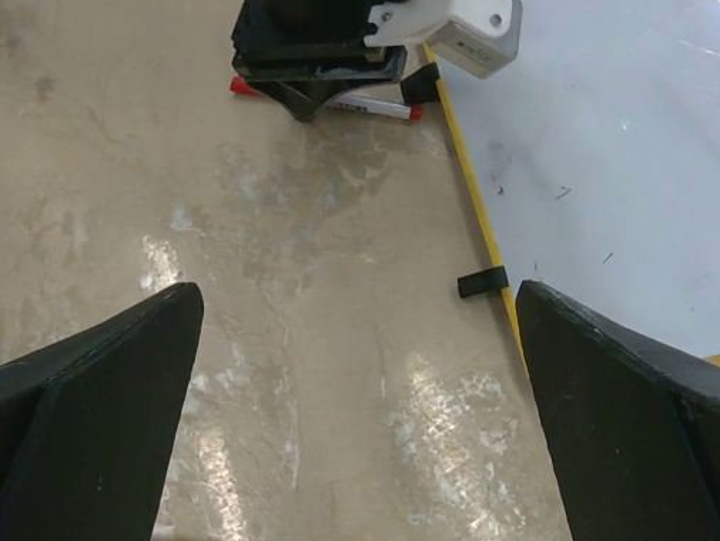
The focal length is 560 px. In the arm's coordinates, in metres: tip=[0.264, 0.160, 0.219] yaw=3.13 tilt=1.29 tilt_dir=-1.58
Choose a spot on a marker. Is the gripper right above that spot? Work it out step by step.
Marker: at (391, 110)
Where the gripper would land: (363, 395)
Error right in the image ≈ 0.020 m
Error up in the image ≈ 0.198 m
Image right, in the arm's axes = (cos(yaw), sin(yaw)) = (cos(3.13), sin(3.13)) = (-1.000, 0.012)
Image up, in the arm's axes = (-sin(yaw), cos(yaw)) = (-0.012, -1.000)
Move = error right × image right + error up × image up = 0.020 × (-1.000, 0.012) + 0.198 × (-0.012, -1.000) = (-0.022, -0.198) m
Target = tip + move = (0.264, 0.160) + (-0.022, -0.198) = (0.242, -0.038) m
Distance to move = √((-0.022)² + (-0.198)²) = 0.199 m
Lined up (within 0.02 m)? 0.199 ≥ 0.02, so no
